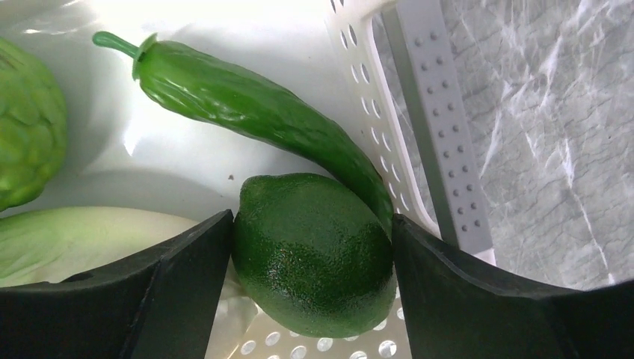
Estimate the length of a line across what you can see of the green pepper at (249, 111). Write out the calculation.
Physical size ≈ 14.4 cm
Edge pixels: (108, 32), (386, 189)
Apparent size = √((386 − 108)² + (189 − 32)²) = 319 px
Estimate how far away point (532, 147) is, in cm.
18.5
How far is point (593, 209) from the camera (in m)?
0.202
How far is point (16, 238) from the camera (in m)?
0.121
